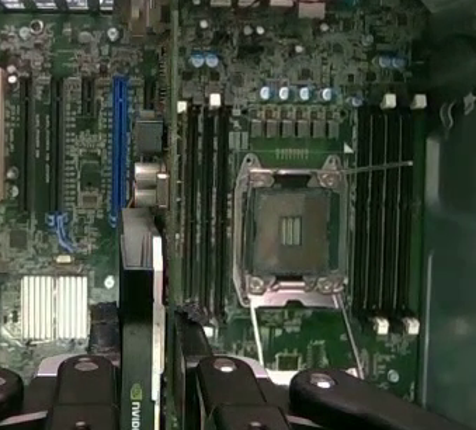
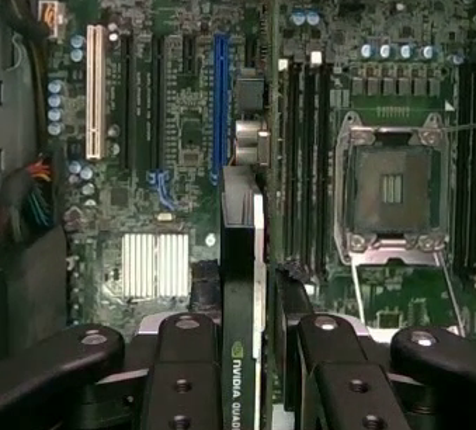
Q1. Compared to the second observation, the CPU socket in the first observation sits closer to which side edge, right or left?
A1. left

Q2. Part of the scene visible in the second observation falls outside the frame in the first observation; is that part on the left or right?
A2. left

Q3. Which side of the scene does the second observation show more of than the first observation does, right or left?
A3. left

